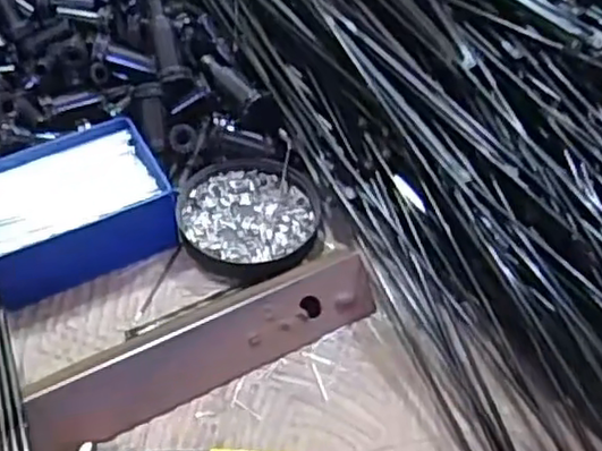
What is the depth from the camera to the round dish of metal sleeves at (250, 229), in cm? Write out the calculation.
Opposite edges: (176, 221), (324, 221)
Real size across the view ~ 9.2 cm
Apparent size = 324 - 176 = 148 px
Focal length ~ 760 px
Distance = focal length * real size / apparent size = 760 * 9.2 / 148 = 47.2 cm
